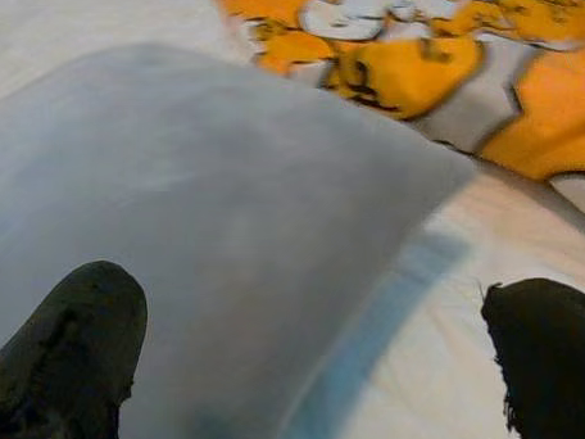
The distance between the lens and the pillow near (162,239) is 17.7 cm.
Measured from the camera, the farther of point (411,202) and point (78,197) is point (411,202).
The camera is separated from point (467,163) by 30.9 cm.
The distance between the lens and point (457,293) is 32.8 cm.
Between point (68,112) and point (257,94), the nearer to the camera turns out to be point (68,112).
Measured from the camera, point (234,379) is 16.5 cm away.
